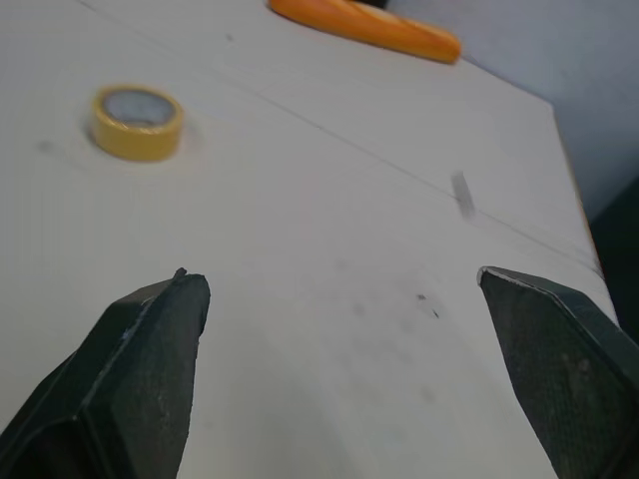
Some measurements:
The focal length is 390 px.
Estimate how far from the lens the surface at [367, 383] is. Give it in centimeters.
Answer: 16.0 cm.
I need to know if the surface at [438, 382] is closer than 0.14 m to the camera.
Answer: No.
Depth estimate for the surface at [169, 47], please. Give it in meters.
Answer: 0.290 m.
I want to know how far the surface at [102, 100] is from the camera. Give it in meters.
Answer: 0.202 m.
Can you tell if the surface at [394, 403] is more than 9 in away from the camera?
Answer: No.
